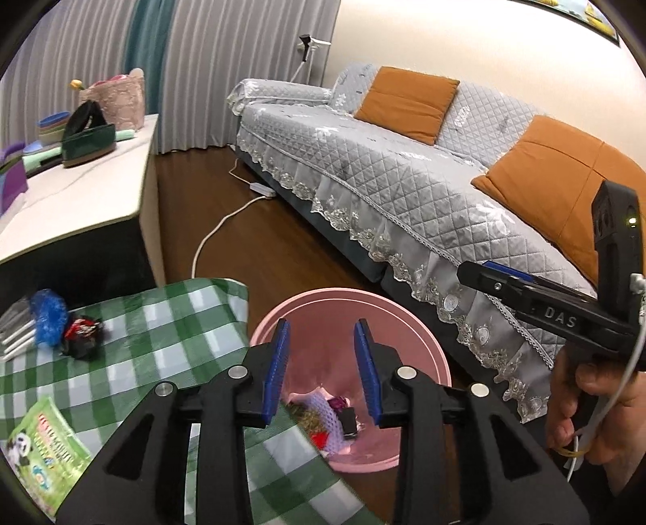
Q1. What's the z-distance of pixel (491, 88) from the camera? Tell me briefly.
A1. Roughly 30.2 inches.

Q2. What is the depth value of pixel (120, 232)? Tell me briefly.
A2. Somewhere near 7.3 inches.

Q3. What depth would a depth sensor at the camera report for pixel (334, 51)? Tell me briefly.
A3. The depth is 62.7 inches.

Q4. what depth is pixel (248, 173) at
Tell me briefly.
A4. I'd say 53.9 inches.

Q5. Note to self: check how much farther pixel (296, 171) is from the camera than pixel (276, 358). Tell me briefly.
A5. Close to 31.6 inches.

Q6. Estimate the distance from the camera to pixel (347, 68). Tell me briefly.
A6. 55.4 inches, roughly.

